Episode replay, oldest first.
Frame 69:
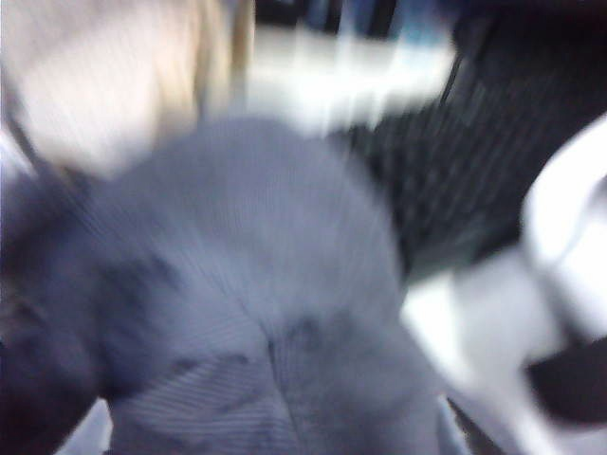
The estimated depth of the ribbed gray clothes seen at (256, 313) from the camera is 13.7 cm.
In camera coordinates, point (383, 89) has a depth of 36.6 cm.
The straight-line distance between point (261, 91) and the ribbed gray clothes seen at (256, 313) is 25.0 cm.
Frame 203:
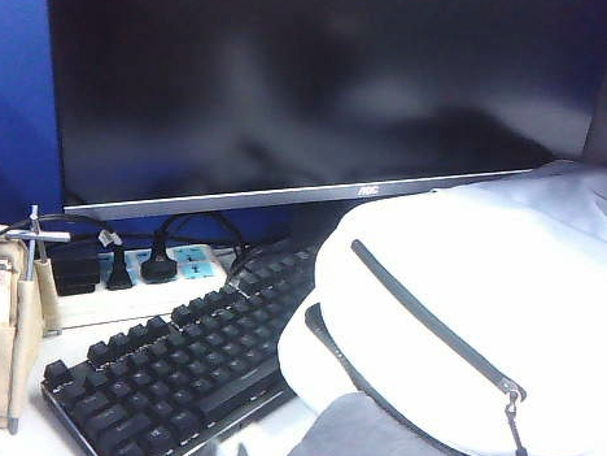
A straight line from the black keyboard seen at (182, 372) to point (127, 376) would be 4.5 cm long.
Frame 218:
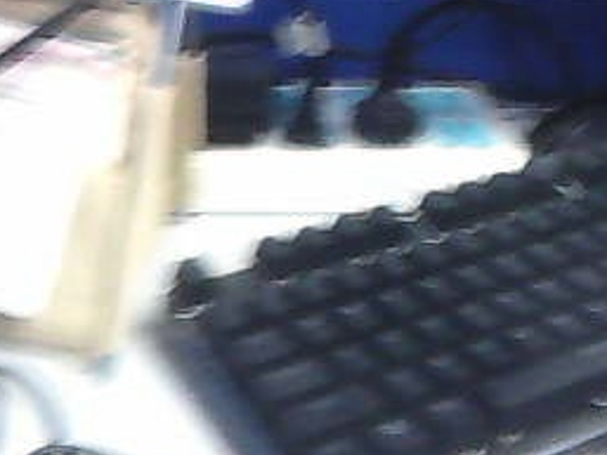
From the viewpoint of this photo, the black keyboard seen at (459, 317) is 43.6 cm away.
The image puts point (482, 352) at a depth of 41.8 cm.
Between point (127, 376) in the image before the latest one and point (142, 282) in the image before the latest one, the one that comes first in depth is point (127, 376) in the image before the latest one.
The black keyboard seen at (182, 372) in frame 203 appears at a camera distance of 50.8 cm.
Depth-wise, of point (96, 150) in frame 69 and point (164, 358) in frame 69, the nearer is point (164, 358) in frame 69.
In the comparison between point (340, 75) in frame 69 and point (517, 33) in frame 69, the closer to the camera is point (340, 75) in frame 69.
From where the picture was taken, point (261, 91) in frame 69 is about 34.5 cm away.
